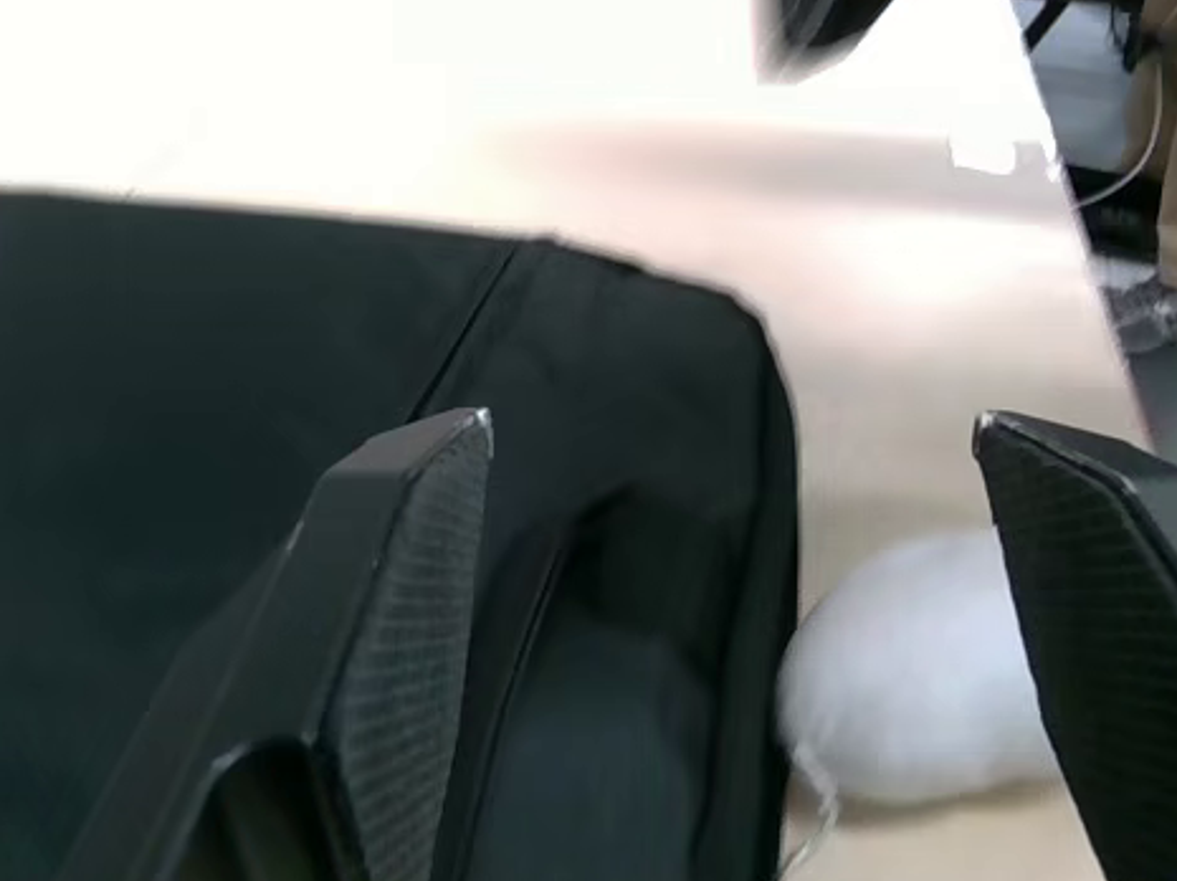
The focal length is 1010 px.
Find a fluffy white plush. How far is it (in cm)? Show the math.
Location: (907, 689)
Opposite edges: (871, 564), (932, 799)
Apparent size = √((932 − 871)² + (799 − 564)²) = 243 px
Actual size ≈ 5.7 cm
Depth = focal length × actual size ÷ apparent size = 1010 × 5.7 ÷ 243 = 23.7 cm
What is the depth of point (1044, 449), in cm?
8.8
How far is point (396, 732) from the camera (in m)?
0.067
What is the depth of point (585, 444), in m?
0.267
